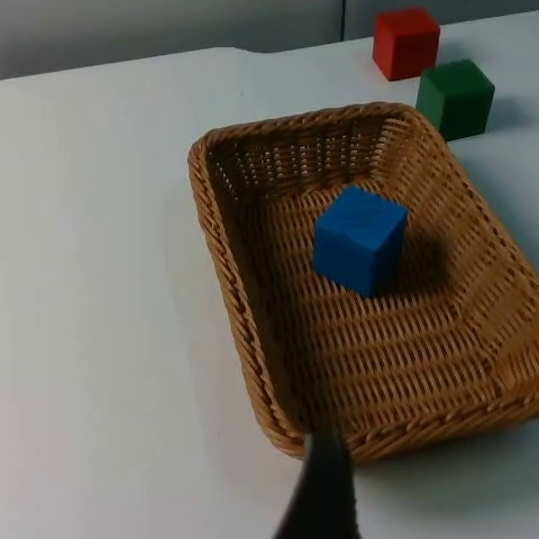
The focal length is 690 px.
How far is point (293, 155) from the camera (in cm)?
57.4
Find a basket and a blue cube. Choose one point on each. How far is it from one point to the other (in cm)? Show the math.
Basket: at (237, 280), depth: about 45.3 cm
Blue cube: at (359, 239), depth: about 47.4 cm
Gap in the image plane: about 8.8 cm
Depth gap = 47.4 - 45.3 = 2.1 cm
Straight-line distance = sqrt(gap in the image plane^2 + depth gap^2) = sqrt(8.8^2 + 2.1^2) = 9.0 cm
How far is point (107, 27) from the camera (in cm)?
76.8
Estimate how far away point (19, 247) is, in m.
0.565
